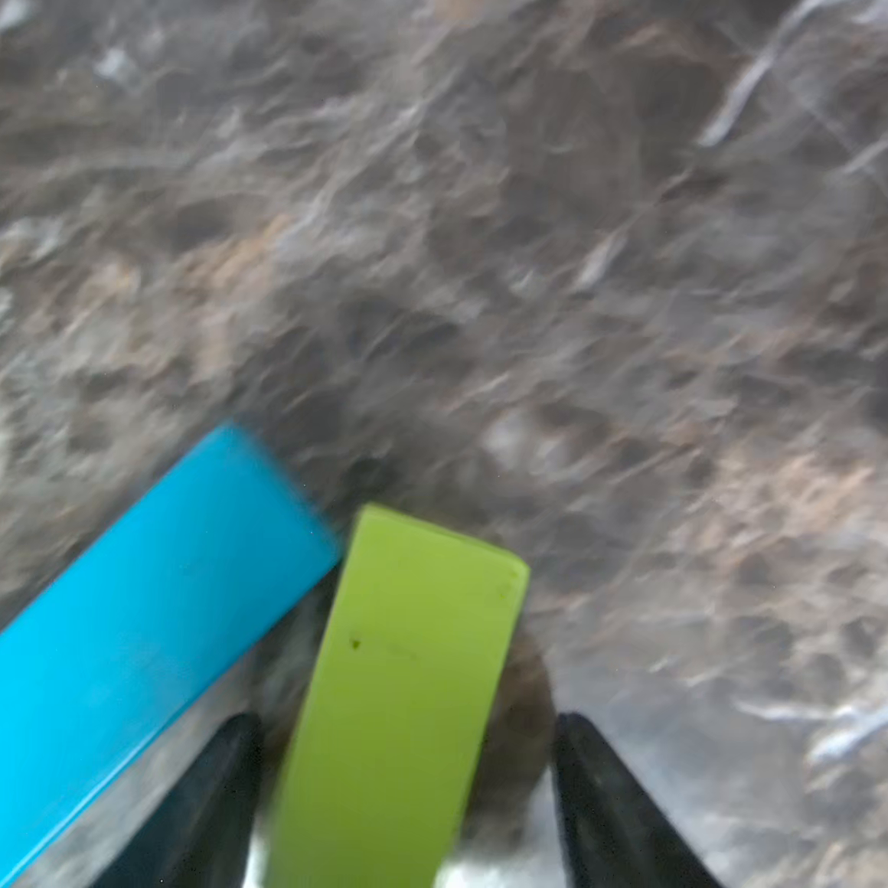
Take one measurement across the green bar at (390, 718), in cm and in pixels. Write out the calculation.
Actual size: about 2.9 cm
Edge pixels: (307, 692), (481, 747)
Apparent size = sqrt((481 - 307)^2 + (747 - 692)^2) = 182 px
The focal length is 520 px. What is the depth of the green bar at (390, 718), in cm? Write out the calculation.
Depth = focal length * actual size / apparent size = 520 * 2.9 / 182 = 8.3 cm
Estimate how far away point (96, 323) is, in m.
0.100
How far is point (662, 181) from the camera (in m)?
0.106
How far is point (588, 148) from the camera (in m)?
0.106
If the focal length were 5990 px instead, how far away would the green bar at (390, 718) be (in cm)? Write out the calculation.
Depth = focal length * actual size / apparent size = 5990 * 2.9 / 182 = 95.4 cm
